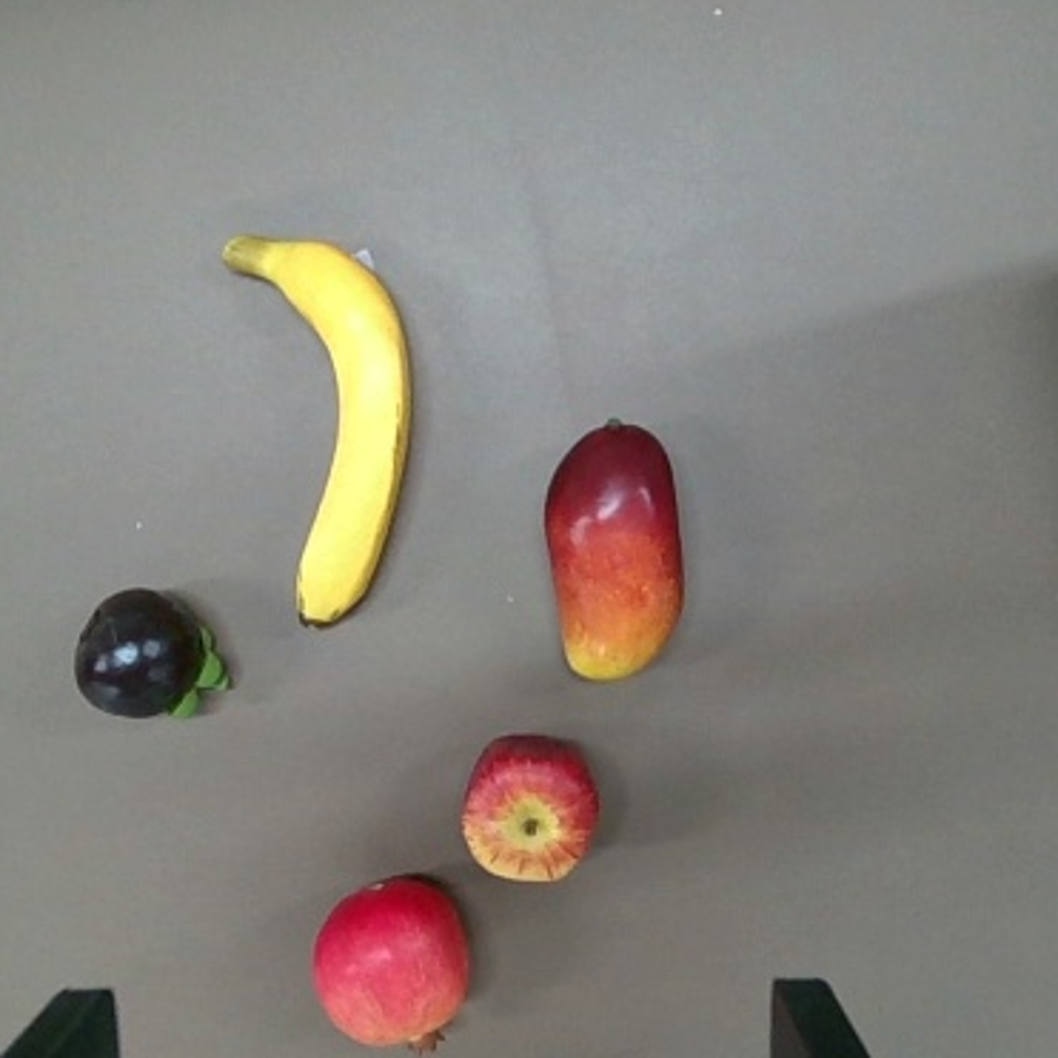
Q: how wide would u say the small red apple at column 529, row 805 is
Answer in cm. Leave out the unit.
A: 6.3
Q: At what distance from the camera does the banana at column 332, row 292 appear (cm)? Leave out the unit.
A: 51.8
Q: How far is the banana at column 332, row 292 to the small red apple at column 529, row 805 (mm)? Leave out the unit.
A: 257
